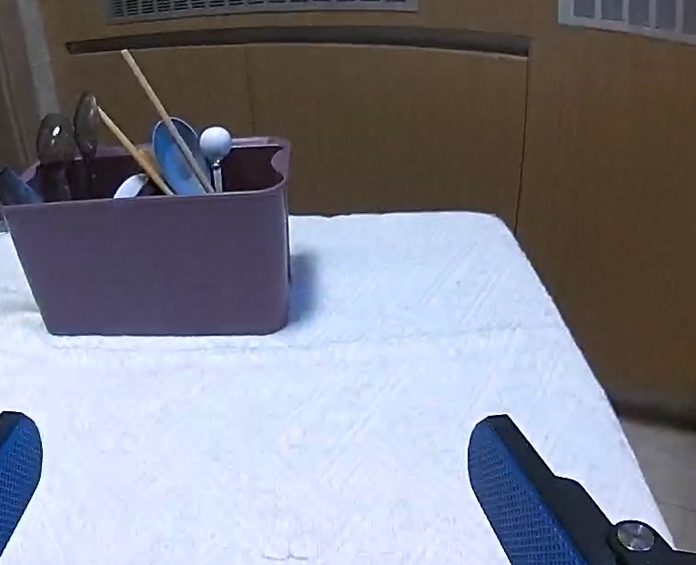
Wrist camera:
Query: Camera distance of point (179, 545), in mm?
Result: Looks like 237 millimeters.
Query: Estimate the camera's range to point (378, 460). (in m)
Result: Depth: 0.285 meters.
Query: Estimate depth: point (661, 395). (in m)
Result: Somewhere near 0.871 meters.
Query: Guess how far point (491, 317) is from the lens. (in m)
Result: Somewhere near 0.385 meters.
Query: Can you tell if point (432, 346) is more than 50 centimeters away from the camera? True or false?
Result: False.
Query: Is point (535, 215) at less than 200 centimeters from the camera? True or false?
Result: True.
